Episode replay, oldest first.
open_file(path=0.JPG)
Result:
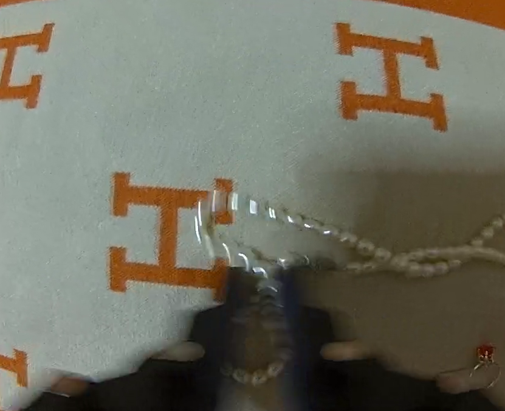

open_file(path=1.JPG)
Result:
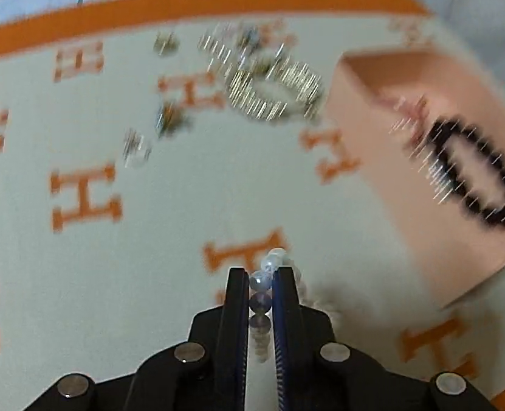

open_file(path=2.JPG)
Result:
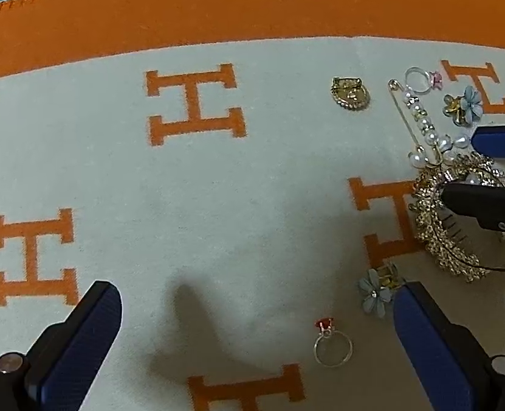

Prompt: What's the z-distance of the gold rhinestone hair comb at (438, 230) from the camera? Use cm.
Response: Around 16.4 cm

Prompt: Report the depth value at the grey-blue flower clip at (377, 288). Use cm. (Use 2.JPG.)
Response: Around 15.5 cm

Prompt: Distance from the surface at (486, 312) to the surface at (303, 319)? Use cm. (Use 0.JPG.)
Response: Around 8.8 cm

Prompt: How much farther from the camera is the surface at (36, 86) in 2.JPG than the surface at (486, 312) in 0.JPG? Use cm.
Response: 5.0 cm

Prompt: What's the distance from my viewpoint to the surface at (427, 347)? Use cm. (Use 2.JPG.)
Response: Around 8.8 cm

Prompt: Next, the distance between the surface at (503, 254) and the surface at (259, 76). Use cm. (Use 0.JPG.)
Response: Around 12.3 cm

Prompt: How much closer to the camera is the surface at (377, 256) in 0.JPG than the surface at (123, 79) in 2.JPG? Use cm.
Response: 5.0 cm

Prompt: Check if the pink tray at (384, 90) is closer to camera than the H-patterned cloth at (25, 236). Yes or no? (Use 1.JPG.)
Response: No

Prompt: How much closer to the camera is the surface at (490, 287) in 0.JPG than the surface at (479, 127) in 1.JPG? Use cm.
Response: 14.0 cm

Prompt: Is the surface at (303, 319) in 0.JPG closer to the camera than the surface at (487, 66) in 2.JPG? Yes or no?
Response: Yes

